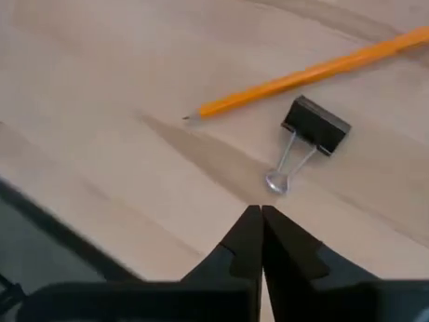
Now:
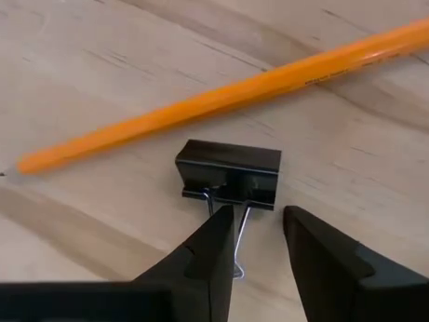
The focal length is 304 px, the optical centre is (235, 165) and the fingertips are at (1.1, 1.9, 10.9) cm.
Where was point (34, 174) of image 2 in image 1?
[208, 116]
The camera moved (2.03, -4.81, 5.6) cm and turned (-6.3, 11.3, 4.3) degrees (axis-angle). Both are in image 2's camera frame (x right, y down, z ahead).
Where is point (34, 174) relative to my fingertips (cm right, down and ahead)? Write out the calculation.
Match in image 1: (208, 116)
Lens distortion: small
Without the rotation = (208, 116) rotated by (6.3, -11.3, -4.3) degrees = (139, 83)
Disparity in x = 139 - 34 = 105 px
Pixels from centre = 139 - 235 = -96 px
Depth = (focal length · move right - pixels from centre · move ahead) / disparity = (304 · 2.03 - (-96) · 5.6) / 105 = (617.12 - (-537.6)) / 105 = 1154.72 / 105 = 11.0 cm
Right of the camera = (x - centre x) · depth / focal length = (34 - 235) · 11.0 / 304 = -7.3 cm
Down from the camera = (y - centre y) · depth / focal length = (174 - 165) · 11.0 / 304 = 0.3 cm
Offset = (right, down, depth) - fingertips = (-7.3, 0.3, 11.0) - (1.1, 1.9, 10.9) = (-8.4, -1.6, 0.1) cm
Between the fingers? no
